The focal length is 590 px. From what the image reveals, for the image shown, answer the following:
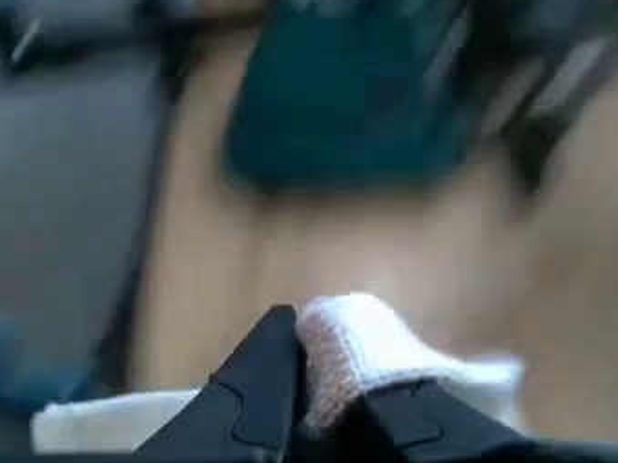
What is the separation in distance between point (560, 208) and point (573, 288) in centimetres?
7.6

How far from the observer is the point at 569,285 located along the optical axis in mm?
515

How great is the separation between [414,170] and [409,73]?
10.1 centimetres

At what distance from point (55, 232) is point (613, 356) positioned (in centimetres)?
130.7

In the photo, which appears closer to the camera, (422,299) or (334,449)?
(334,449)

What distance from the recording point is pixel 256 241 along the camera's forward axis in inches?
23.69

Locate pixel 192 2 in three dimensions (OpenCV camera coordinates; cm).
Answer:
(-14.8, -29.0, 73.4)

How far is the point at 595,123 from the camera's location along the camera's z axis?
0.577 meters

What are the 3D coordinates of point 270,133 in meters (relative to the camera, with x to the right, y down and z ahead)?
(-0.042, -0.103, 0.626)

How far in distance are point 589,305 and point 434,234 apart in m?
0.139

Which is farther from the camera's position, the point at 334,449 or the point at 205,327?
the point at 205,327

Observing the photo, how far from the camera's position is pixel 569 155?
0.569m

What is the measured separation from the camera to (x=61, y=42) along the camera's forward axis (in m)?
0.778

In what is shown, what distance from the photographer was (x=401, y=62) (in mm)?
614

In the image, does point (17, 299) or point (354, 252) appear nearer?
point (354, 252)

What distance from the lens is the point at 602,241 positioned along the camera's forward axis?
0.526m

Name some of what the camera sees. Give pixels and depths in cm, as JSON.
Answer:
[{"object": "white towel", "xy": [354, 356], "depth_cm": 8.1}]

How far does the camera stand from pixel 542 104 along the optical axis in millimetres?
380
